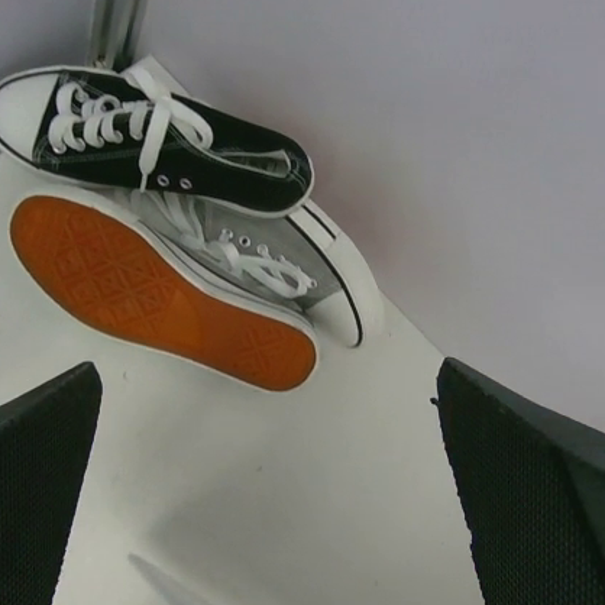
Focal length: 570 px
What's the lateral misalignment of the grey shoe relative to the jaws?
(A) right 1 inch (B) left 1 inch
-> A
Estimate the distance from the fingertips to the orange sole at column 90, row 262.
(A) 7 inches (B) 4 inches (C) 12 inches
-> C
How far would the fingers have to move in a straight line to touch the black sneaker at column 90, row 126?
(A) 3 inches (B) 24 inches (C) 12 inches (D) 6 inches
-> C
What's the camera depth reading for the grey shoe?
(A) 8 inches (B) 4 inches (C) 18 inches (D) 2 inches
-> C
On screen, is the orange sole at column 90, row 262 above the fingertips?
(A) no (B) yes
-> B
